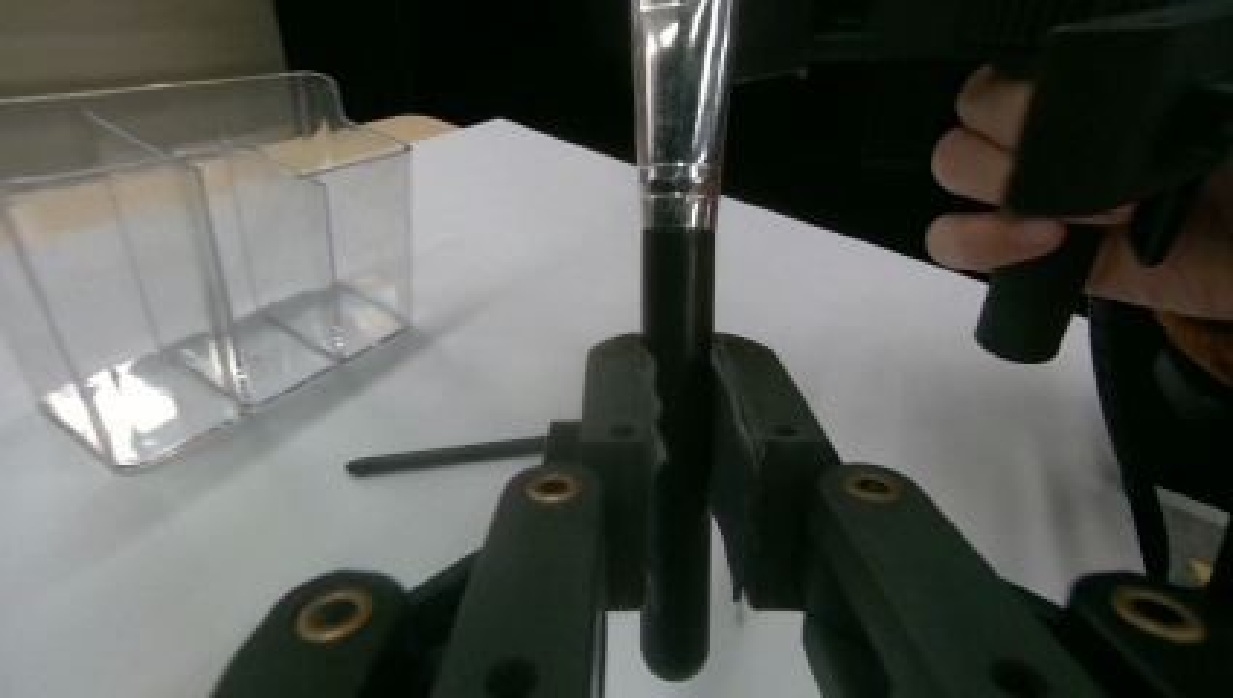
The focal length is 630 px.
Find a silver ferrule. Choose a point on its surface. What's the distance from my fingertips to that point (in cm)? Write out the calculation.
Where the fingertips would meet: at (671, 391), depth ≈ 11.4 cm
Silver ferrule: at (681, 27), depth ≈ 8.0 cm
Ahead = object depth - fingertip depth = 8.0 - 11.4 = -3.4 cm
Right of the fingertips ≈ -0.1 cm
Down from the fingertips ≈ -4.9 cm
Straight-line distance = sqrt(ahead^2 + right^2 + down^2) = sqrt((-3.4)^2 + (-0.1)^2 + (-4.9)^2) = 6.0 cm
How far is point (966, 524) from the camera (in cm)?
25.1
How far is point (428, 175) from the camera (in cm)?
44.2
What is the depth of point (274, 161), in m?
0.198
